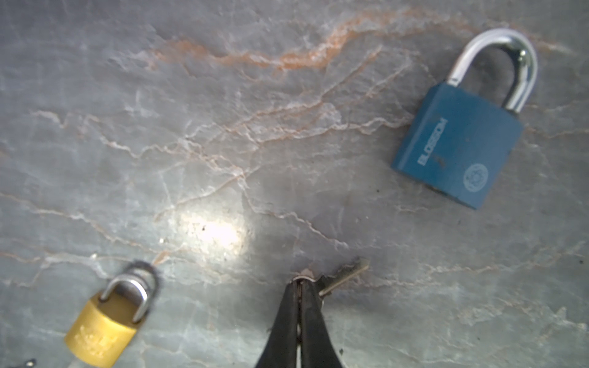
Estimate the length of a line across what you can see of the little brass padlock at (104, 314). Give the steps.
True size ≈ 2.4 cm
Opposite edges: (87, 302), (133, 335)
Size in the image = √((133 − 87)² + (335 − 302)²) = 57 px
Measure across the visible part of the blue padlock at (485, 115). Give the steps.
True size ≈ 3.7 cm
Opposite edges: (432, 88), (520, 133)
Size in the image = √((520 − 432)² + (133 − 88)²) = 99 px
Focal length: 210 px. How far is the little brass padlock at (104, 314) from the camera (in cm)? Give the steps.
Depth = focal length × true size ÷ size in the image = 210 × 2.4 ÷ 57 = 8.8 cm
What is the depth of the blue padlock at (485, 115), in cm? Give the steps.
Depth = focal length × true size ÷ size in the image = 210 × 3.7 ÷ 99 = 7.8 cm
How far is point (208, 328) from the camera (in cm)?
10.3
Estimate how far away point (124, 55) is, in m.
0.087
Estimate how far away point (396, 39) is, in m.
0.086
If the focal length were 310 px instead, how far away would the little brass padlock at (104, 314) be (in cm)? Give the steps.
Depth = focal length × true size ÷ size in the image = 310 × 2.4 ÷ 57 = 13.1 cm
